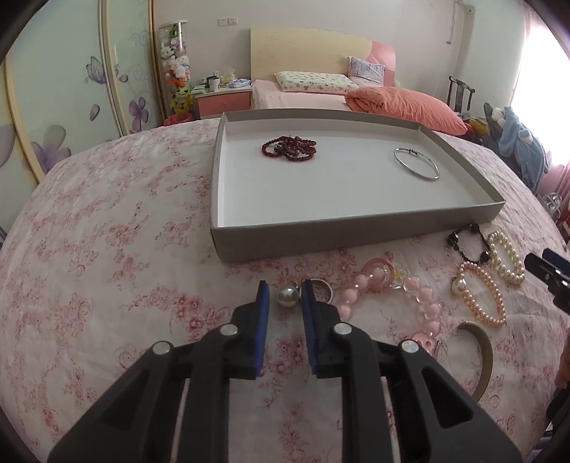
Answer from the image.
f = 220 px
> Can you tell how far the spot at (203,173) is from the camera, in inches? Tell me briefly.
From the lens, the spot at (203,173) is about 8.5 inches away.
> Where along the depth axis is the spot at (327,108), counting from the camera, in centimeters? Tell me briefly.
The spot at (327,108) has a depth from the camera of 125.8 centimeters.
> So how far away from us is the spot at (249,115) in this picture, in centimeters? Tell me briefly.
The range from the camera to the spot at (249,115) is 26.1 centimeters.
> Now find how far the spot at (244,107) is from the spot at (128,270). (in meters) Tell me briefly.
The distance of the spot at (128,270) from the spot at (244,107) is about 1.844 meters.
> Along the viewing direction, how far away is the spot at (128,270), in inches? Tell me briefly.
From the viewpoint of this photo, the spot at (128,270) is 5.4 inches away.
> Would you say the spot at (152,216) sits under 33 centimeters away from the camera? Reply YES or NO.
YES
